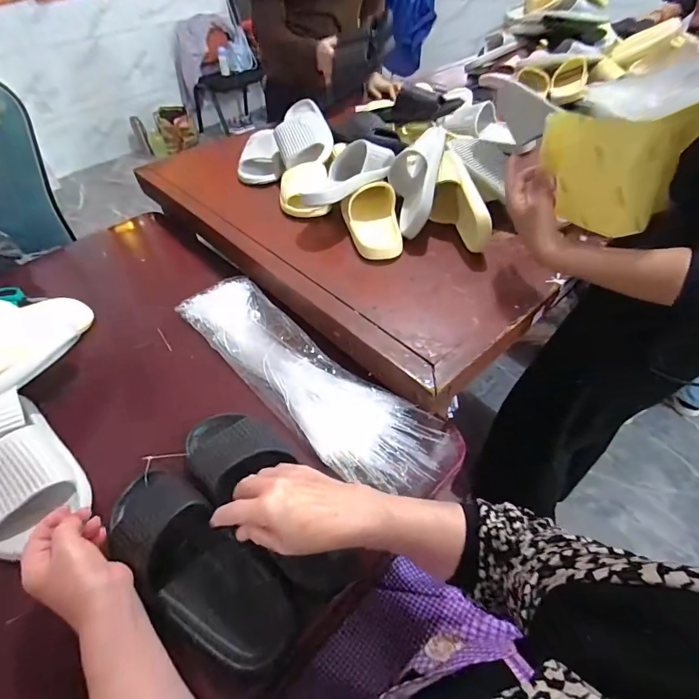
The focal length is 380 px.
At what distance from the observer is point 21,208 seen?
1300 millimetres

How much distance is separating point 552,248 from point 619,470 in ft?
3.691

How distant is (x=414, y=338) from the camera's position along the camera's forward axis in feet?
1.765

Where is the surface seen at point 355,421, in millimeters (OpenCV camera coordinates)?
(8, 98, 521)

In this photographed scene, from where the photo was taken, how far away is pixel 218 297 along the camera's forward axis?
707 millimetres

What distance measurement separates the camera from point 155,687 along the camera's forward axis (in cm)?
32.4

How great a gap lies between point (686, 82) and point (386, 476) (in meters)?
1.347

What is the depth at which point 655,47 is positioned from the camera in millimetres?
1080

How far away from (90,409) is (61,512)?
1.034 feet

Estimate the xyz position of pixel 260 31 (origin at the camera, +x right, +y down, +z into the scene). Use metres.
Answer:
(-0.261, -0.935, 1.124)

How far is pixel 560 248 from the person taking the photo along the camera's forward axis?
498 mm

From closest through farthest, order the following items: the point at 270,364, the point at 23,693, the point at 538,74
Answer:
the point at 23,693 < the point at 270,364 < the point at 538,74

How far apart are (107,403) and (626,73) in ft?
5.319

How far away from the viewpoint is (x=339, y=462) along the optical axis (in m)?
0.482

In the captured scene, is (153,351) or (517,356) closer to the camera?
(153,351)

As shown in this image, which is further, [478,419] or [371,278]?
[478,419]

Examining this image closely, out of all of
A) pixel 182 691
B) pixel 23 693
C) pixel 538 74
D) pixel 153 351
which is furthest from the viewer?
pixel 538 74

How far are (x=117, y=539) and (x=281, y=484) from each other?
0.218m

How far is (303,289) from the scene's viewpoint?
622mm

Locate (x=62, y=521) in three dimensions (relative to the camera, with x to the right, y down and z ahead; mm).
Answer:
(-296, 177, 394)

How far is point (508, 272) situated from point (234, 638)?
0.600 m

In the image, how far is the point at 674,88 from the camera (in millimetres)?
1009

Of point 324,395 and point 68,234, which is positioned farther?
point 68,234
